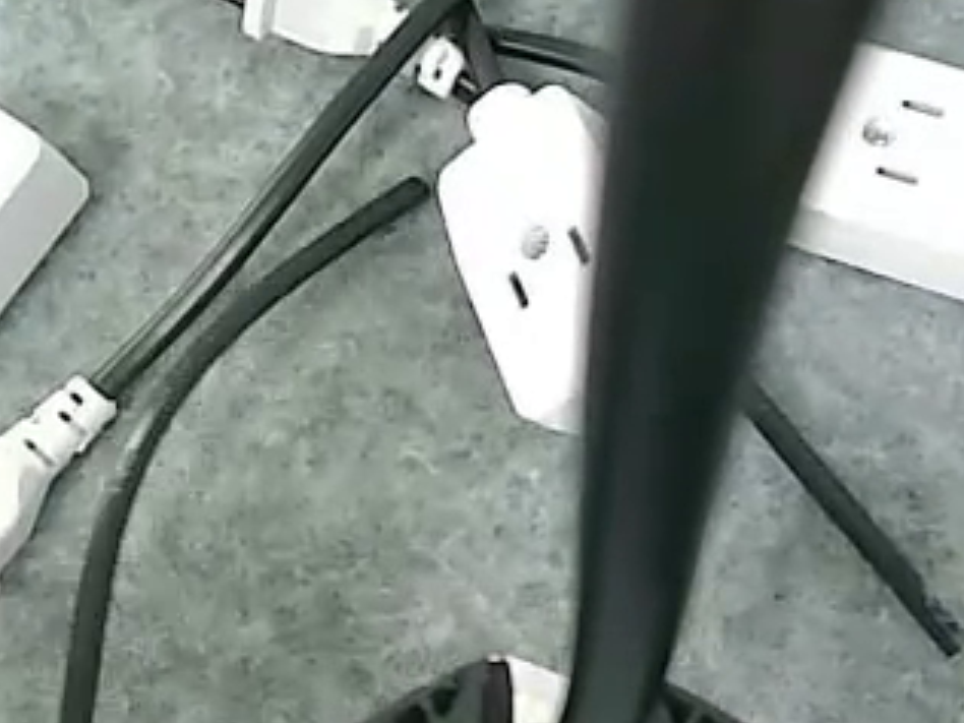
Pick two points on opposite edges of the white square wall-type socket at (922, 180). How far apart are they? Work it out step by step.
True span ≈ 3.2 cm
Edges: (891, 275), (958, 73)
Apparent span = √((958 - 891)² + (275 - 73)²) = 213 px
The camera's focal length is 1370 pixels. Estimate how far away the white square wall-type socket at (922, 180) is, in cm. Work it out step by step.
Depth = focal length × true span / apparent span = 1370 × 3.2 / 213 = 20.6 cm
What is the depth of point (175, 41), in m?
0.25
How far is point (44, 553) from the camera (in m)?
0.23
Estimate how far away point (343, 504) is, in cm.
22.9
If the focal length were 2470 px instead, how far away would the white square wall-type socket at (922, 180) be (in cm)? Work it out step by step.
Depth = focal length × true span / apparent span = 2470 × 3.2 / 213 = 37.1 cm
